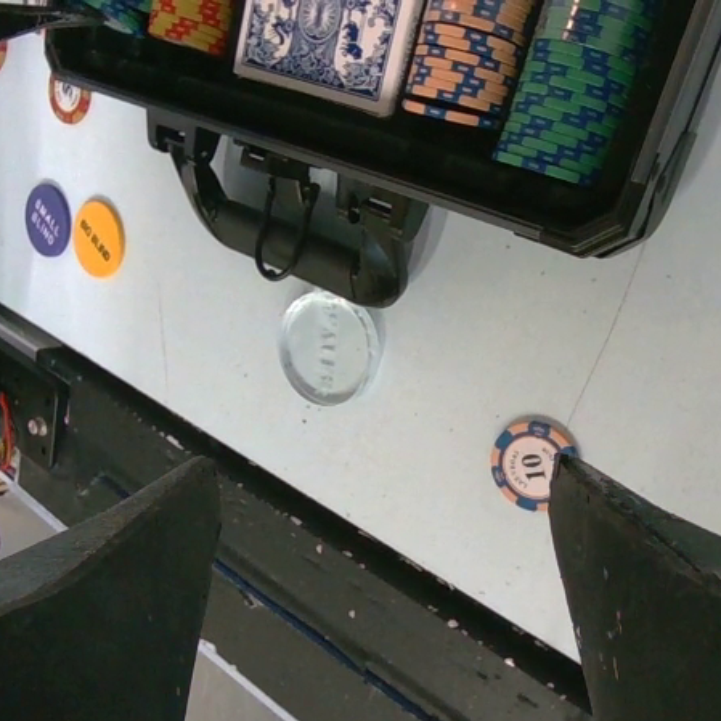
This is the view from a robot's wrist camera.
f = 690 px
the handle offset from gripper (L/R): left: 0.01 m
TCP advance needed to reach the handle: 0.15 m
